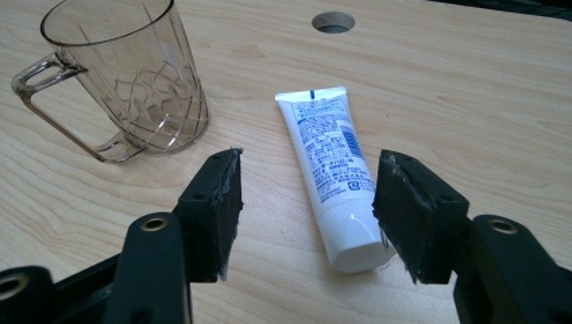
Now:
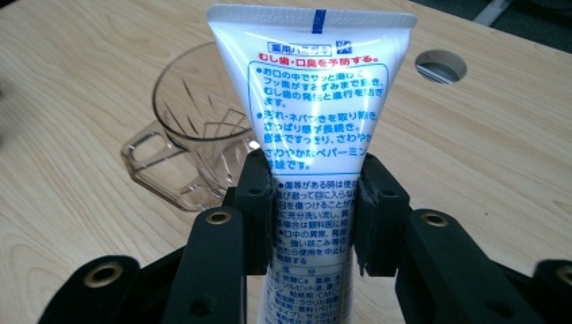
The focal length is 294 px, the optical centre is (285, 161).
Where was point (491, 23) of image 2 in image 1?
hidden
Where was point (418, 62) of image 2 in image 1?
[316, 25]
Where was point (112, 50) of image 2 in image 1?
[15, 55]
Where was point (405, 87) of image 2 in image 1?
[306, 40]
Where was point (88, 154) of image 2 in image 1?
out of view
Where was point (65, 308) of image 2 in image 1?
on the gripper
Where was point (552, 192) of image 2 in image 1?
[435, 91]
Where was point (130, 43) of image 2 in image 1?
[35, 47]
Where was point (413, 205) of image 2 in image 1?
hidden
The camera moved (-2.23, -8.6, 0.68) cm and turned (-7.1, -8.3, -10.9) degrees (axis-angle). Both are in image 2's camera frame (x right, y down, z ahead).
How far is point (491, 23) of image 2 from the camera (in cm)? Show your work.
Match in image 1: hidden, so can't triangulate
Depth by eye ≈ 125.3 cm
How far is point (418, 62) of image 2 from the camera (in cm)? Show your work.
Match in image 1: (316, 25)
Lens distortion: small
Without the rotation = (316, 25) rotated by (7.1, 8.3, 10.9) degrees = (395, -14)
Shift in y = -14 - 62 = -76 px
Pixels from centre = -14 - 161 = -175 px
Depth = (focal length × move down - pixels from centre × move ahead) / shift = (294 × (-8.6) - (-175) × 0.68) / (-76) = (-2528.4 - (-119)) / (-76) = -2409.4 / (-76) = 31.7 cm
